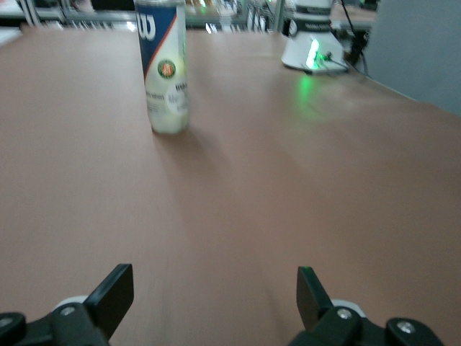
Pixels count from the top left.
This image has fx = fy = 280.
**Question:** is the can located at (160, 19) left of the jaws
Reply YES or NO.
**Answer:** YES

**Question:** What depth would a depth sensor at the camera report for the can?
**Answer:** 39.3 centimeters

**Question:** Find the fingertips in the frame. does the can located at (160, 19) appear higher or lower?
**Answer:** higher

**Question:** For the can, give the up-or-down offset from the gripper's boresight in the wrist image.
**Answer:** 26.3 centimeters up

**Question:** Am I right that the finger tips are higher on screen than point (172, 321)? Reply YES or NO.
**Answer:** YES

